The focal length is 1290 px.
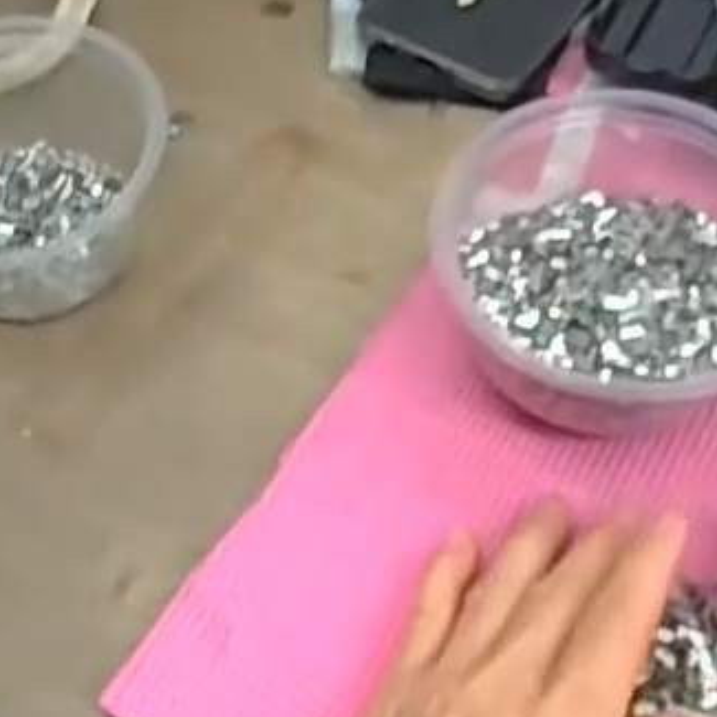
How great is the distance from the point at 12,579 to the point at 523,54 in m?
0.283

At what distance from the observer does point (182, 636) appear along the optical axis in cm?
39.3

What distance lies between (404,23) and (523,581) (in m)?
0.250

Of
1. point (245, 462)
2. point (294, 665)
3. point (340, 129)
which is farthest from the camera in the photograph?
point (340, 129)

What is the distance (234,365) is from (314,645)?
11.7 centimetres

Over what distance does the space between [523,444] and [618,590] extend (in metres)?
0.078

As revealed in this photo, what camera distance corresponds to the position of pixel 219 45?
55.2cm

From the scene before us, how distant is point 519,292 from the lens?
0.413 m

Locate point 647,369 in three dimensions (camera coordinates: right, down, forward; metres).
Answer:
(0.084, 0.003, 0.385)

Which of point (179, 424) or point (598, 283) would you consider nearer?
point (598, 283)

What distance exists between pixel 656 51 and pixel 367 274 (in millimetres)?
152

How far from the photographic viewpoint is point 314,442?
16.98 inches

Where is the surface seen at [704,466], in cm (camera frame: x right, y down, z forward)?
(11.2, 3.5, 43.1)

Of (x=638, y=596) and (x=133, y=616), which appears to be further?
(x=133, y=616)

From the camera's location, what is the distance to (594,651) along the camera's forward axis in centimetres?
34.8

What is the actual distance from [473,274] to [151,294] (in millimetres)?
128

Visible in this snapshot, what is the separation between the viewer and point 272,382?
0.467 metres

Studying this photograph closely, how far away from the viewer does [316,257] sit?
0.493 metres

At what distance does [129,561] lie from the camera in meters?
0.425

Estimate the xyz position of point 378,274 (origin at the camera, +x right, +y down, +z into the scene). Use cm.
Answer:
(0.7, -3.1, 48.8)

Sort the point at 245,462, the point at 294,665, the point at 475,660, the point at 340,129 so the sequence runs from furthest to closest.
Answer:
the point at 340,129, the point at 245,462, the point at 294,665, the point at 475,660

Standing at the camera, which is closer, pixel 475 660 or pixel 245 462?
pixel 475 660

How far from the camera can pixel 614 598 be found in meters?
0.364
